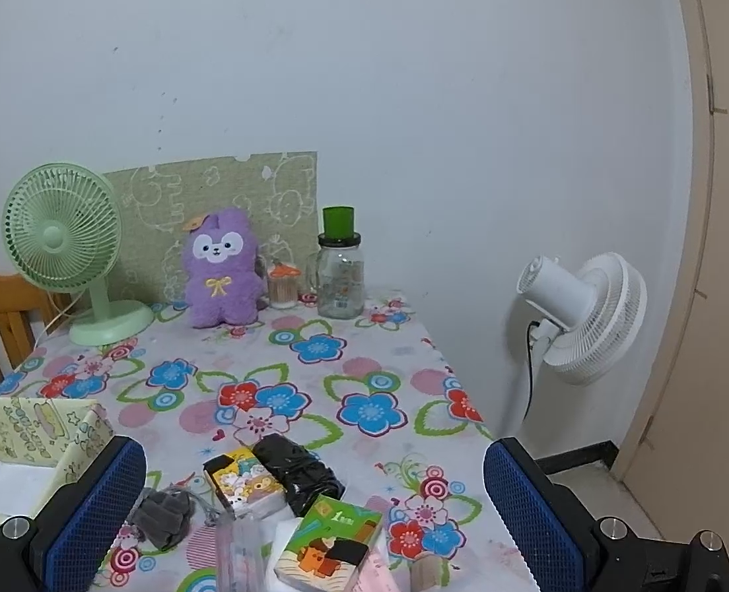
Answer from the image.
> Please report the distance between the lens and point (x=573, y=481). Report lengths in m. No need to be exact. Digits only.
1.20
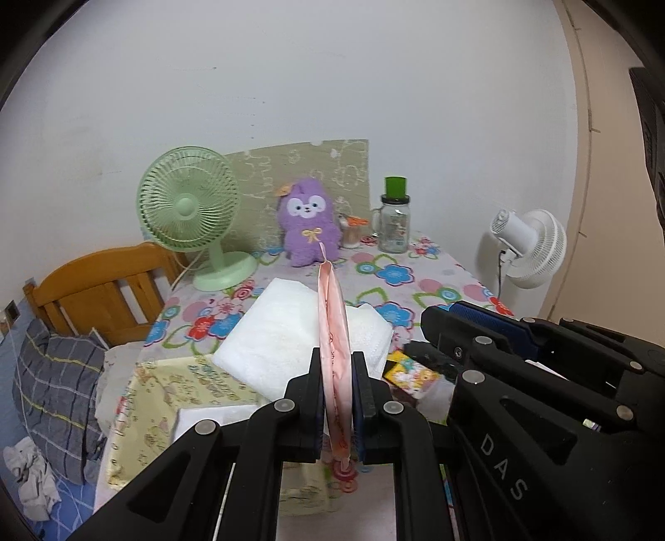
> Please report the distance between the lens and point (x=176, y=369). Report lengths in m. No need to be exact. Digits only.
0.24
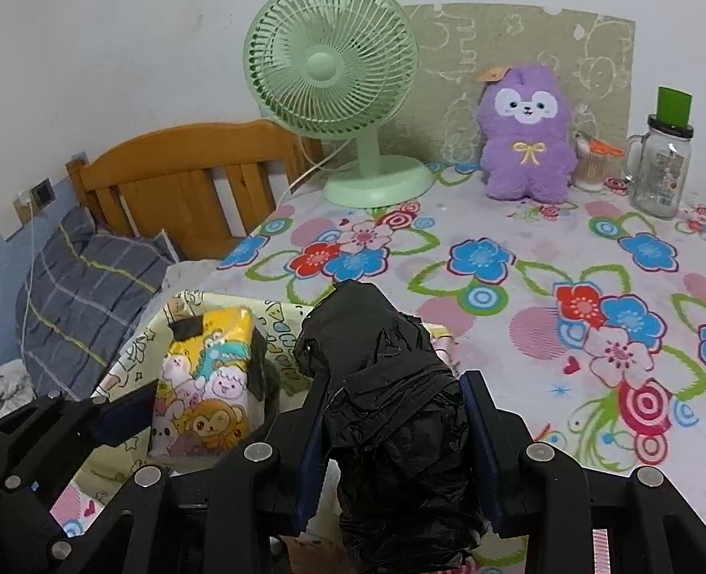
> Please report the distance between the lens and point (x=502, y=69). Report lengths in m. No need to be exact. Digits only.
0.47
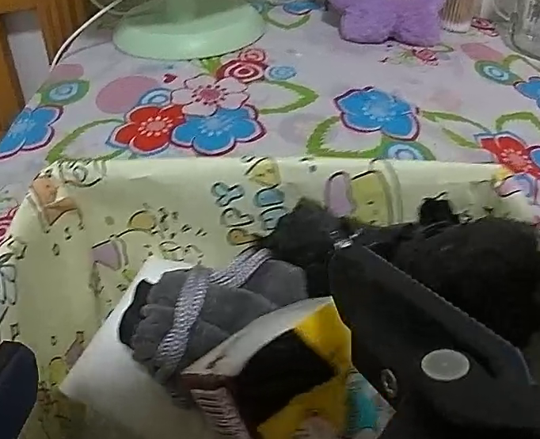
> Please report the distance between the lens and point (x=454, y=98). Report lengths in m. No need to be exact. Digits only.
0.43
